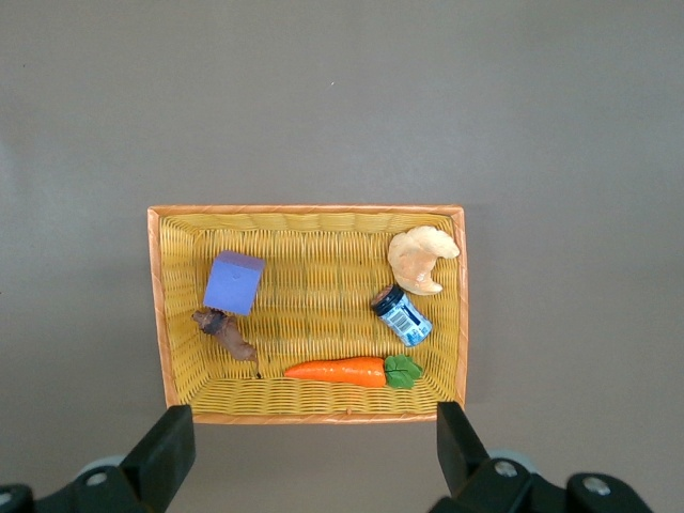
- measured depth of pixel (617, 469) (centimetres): 63.0
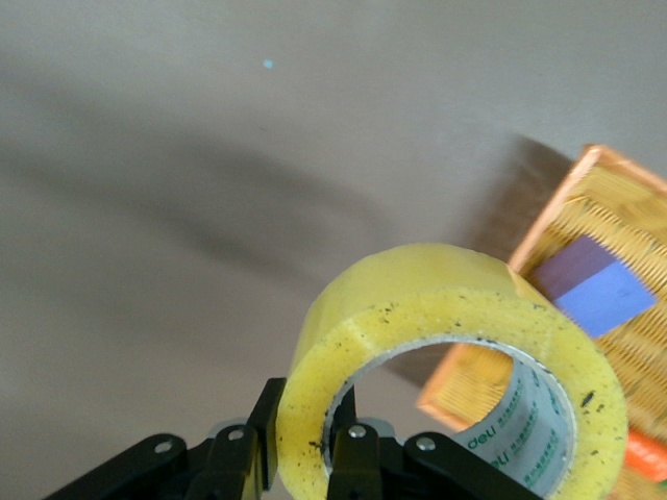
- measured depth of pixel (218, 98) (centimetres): 39.1
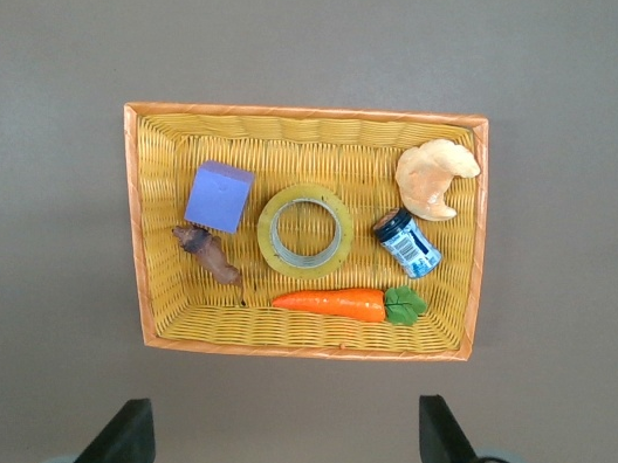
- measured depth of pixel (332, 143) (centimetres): 54.7
